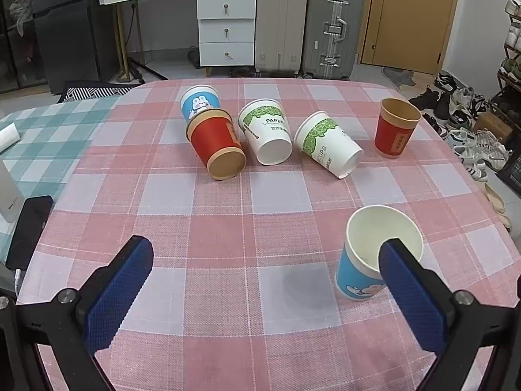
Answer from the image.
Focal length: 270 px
If the phone at (35, 210) were stacked directly on top of the red cup at (212, 136), which way would the phone at (35, 210) have to shift sideways in the image: left or right? Answer: Right
In a horizontally flipped copy of this image, which side of the red cup at (212, 136) would the phone at (35, 210) be on, right or left? Answer: Right
Which side of the frame should the arm head for if it wants to touch the adjoining teal checked cloth at (55, 134): left or right? Answer: Left
Which half of the picture (left or right) would you mask so that the part of the adjoining teal checked cloth at (55, 134) stays visible? Answer: Right
